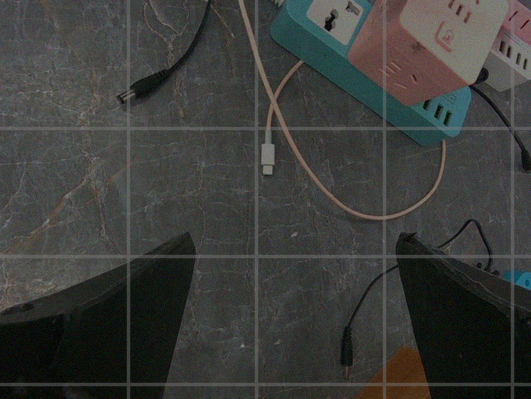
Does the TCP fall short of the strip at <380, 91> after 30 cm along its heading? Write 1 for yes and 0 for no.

0

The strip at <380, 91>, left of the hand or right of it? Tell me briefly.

Right, as far as I can tell.

